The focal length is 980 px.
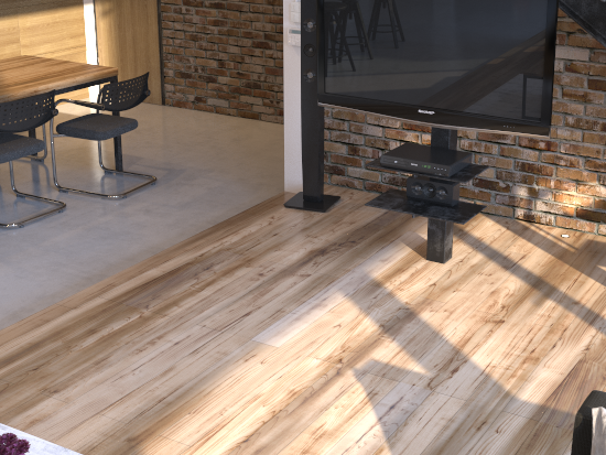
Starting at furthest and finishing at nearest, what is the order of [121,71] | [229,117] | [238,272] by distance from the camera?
1. [121,71]
2. [229,117]
3. [238,272]

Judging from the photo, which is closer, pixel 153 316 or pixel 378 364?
pixel 378 364

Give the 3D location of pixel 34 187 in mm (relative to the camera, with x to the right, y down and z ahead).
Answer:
(-1802, -273, 6722)

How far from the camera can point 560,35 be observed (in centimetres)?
503

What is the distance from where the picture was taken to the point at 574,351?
4005 mm

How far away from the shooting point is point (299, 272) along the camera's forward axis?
189 inches

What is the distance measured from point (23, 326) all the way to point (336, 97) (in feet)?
5.90

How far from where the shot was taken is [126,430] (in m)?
3.52

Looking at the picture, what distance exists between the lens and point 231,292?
460 centimetres

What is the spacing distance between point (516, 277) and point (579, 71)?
1.18 metres

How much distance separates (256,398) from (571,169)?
7.93ft

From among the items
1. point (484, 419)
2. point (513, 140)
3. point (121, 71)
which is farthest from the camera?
point (121, 71)

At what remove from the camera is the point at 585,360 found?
3934 millimetres

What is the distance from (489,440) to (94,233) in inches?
126

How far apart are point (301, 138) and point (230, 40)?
3.00 meters

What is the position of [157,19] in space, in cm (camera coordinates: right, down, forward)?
(-130, -185, 869)

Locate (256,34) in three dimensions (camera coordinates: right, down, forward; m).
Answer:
(-0.39, -1.62, 8.19)

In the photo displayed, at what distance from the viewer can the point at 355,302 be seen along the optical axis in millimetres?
4481

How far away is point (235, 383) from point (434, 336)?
897mm

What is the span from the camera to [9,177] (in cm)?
693

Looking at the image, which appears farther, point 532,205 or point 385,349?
point 532,205

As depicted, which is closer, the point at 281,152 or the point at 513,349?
the point at 513,349

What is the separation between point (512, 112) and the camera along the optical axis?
4307mm
